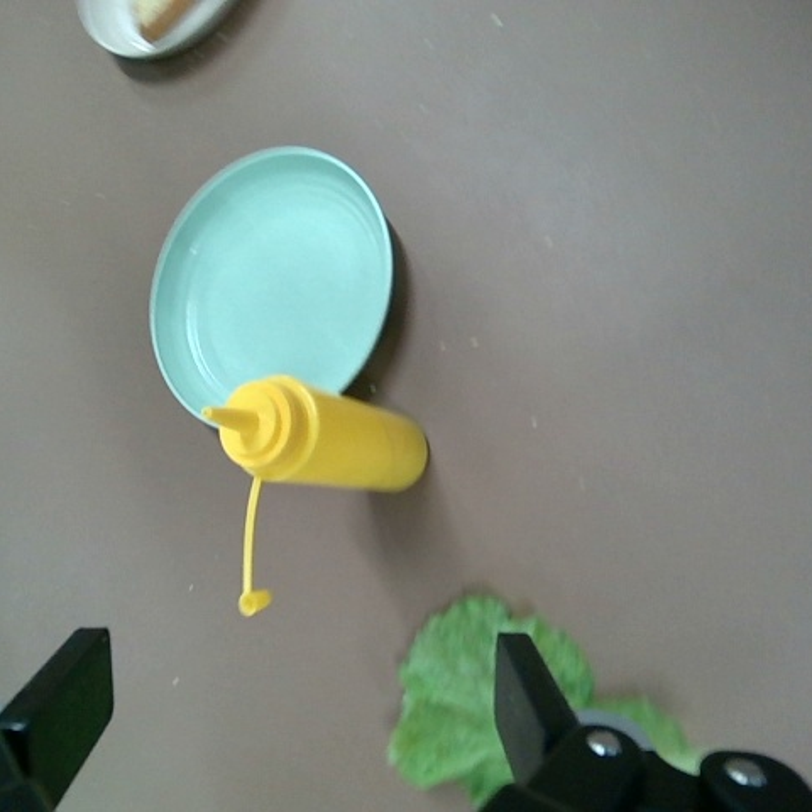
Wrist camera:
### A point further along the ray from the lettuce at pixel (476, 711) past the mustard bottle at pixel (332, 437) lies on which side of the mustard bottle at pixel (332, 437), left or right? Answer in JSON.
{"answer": "left"}

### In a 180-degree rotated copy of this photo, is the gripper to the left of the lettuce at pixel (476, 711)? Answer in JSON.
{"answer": "no"}

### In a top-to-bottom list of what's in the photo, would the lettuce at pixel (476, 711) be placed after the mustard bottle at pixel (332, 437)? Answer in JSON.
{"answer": "yes"}

